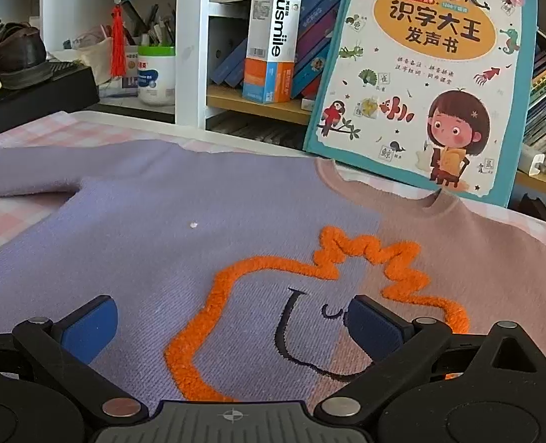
(1) depth of point <333, 310>
Solution: Close to 19.3 cm.
(2) Can you estimate how far point <331, 60> is from point <256, 39>?
Solution: Somewhere around 10.1 cm.
(3) closer to camera: point <432, 388> or point <148, 200>?
Solution: The nearer one is point <432, 388>.
(4) Which has more distance from the camera: point <256, 39> or point <364, 215>?
Solution: Point <256, 39>.
(5) Let me know the depth of point <331, 60>.
Solution: Roughly 40.2 cm.
(6) Please tell me the depth of point <302, 110> as seen from the camera.
Solution: Depth: 45.4 cm.
